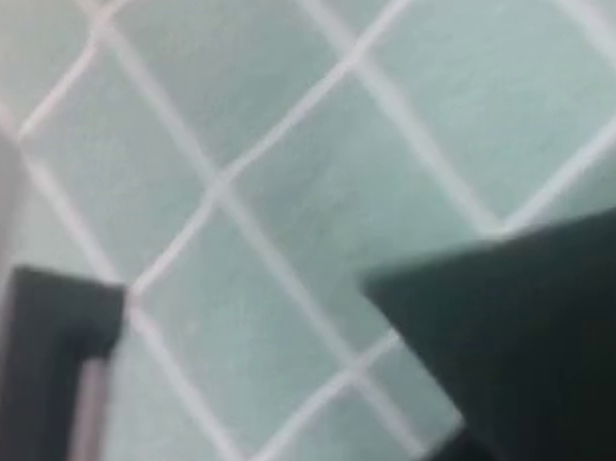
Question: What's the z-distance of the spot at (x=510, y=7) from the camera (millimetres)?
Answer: Around 245 mm

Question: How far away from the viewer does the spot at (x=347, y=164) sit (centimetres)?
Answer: Around 26.4 cm

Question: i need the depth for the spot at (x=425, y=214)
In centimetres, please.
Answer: Around 25.3 cm

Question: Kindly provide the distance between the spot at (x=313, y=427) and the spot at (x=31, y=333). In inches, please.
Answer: Around 5.1 in

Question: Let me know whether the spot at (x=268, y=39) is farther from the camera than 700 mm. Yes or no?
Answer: No

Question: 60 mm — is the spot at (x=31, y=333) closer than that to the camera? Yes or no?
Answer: No

